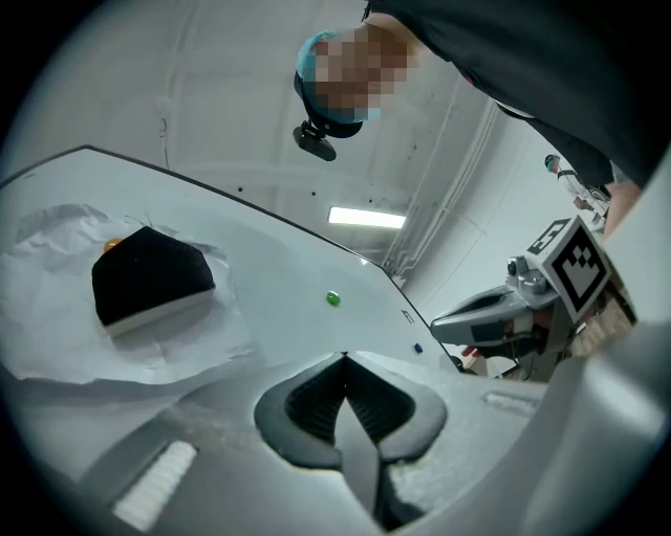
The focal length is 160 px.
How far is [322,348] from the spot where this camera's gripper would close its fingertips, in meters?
0.108

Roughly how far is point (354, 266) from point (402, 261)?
3126 mm

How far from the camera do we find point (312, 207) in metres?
2.507

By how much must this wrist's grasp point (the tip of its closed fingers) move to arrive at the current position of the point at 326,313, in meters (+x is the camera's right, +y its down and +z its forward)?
(-0.027, 0.021, 0.151)

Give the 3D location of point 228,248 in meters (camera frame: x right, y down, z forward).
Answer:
(-0.175, -0.034, 0.220)

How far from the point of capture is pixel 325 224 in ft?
9.178

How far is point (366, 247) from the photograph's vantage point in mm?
3393

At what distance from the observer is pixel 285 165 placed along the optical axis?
75.79 inches

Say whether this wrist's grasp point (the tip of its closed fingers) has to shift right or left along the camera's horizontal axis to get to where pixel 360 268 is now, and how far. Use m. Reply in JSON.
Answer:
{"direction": "right", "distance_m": 0.072}

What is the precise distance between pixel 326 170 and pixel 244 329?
102.01 inches

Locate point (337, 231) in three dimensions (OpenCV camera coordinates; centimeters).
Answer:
(-1.9, -71.5, 289.9)

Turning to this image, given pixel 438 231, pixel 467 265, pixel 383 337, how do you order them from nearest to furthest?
pixel 383 337 → pixel 467 265 → pixel 438 231

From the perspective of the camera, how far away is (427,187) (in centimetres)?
248.3

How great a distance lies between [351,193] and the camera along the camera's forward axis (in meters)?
2.576

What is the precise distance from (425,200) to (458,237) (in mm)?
987

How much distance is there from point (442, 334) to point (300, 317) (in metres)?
0.181

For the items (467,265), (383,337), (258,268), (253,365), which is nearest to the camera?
(253,365)

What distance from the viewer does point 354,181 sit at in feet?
8.063

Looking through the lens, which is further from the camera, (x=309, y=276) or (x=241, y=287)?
(x=309, y=276)

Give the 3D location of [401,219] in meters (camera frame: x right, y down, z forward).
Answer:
(0.950, -0.768, 2.232)

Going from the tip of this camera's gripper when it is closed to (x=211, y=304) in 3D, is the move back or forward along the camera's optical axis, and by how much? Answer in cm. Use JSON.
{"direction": "forward", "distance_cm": 3.0}

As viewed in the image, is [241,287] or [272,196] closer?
[241,287]

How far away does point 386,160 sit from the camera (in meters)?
2.388

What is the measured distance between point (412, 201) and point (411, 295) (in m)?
2.277

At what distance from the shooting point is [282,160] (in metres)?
1.863

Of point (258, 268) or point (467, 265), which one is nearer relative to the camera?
point (258, 268)

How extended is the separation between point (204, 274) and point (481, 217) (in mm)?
3576
